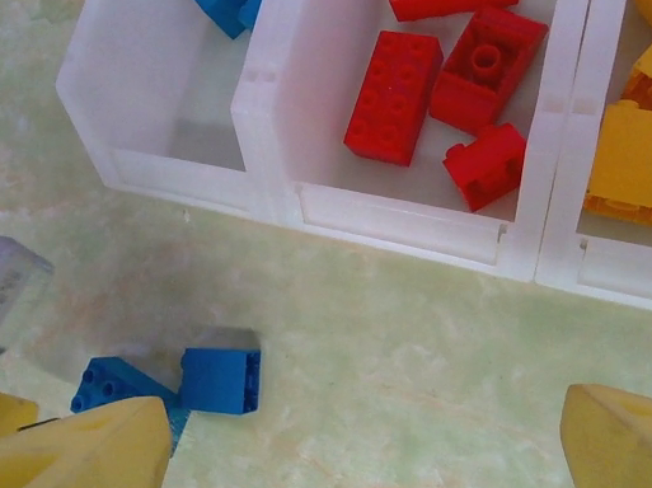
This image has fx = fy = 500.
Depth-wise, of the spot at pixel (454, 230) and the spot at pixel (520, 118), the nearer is the spot at pixel (454, 230).
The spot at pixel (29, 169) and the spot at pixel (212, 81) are 0.163 m apart.
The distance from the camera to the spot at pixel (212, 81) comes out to 0.315 m.
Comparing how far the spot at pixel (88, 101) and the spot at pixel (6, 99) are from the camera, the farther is the spot at pixel (6, 99).
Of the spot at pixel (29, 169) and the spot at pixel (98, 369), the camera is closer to the spot at pixel (98, 369).
